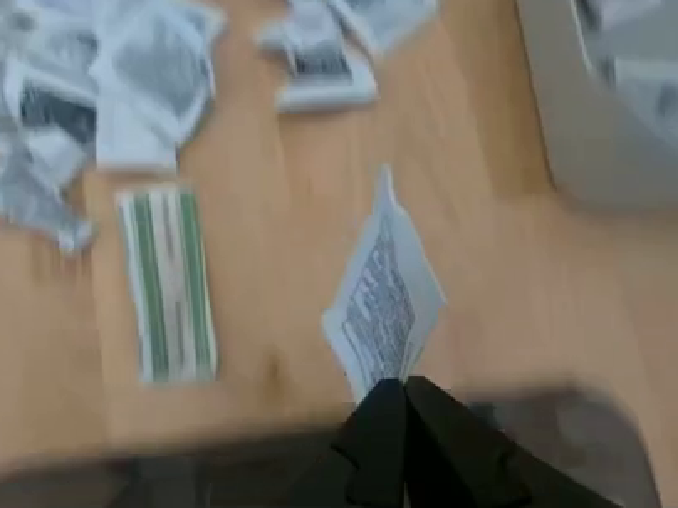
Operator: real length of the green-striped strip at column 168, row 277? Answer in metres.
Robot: 0.093 m
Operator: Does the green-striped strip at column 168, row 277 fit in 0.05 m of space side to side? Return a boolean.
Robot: True
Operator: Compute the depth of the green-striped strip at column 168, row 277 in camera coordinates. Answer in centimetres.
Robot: 24.4 cm
